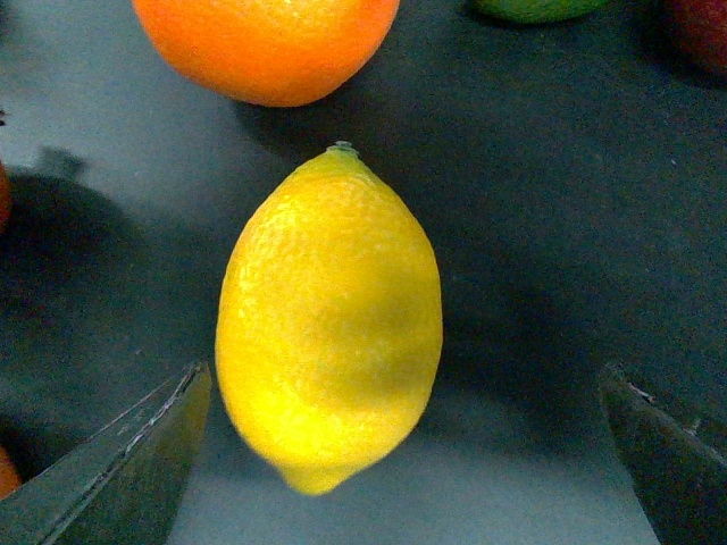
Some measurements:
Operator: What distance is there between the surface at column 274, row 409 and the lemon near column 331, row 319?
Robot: About 0.024 m.
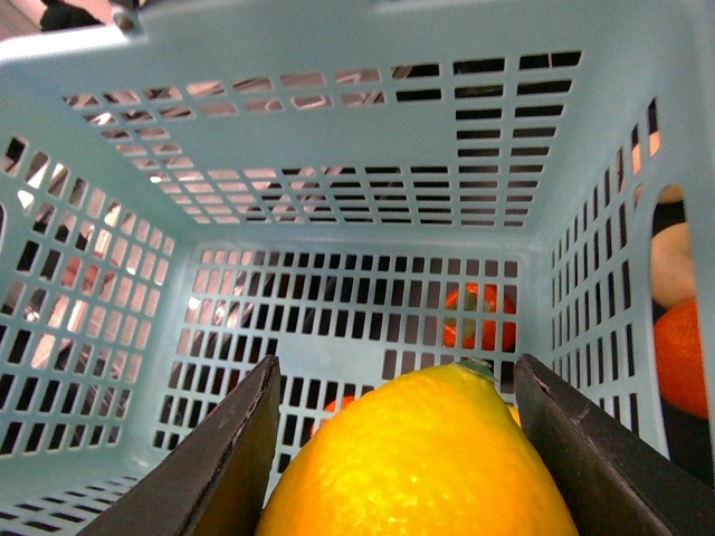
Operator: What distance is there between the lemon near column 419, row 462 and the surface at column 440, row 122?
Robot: About 0.206 m.
